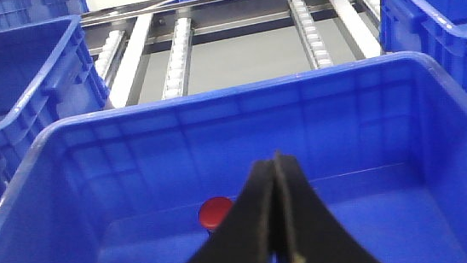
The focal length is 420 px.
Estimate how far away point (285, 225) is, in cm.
8.3
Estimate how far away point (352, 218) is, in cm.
49.0
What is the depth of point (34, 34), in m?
0.741
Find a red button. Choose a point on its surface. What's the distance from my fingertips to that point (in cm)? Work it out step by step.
Where the fingertips would meet: at (277, 190), depth ≈ 11.7 cm
Red button: at (215, 208), depth ≈ 43.9 cm
Forward = object depth - fingertip depth = 43.9 - 11.7 = 32.2 cm
Right of the fingertips ≈ -5.7 cm
Down from the fingertips ≈ 10.8 cm
Straight-line distance = √(forward² + right² + down²) = √(32.2² + (-5.7)² + 10.8²) = 34.4 cm
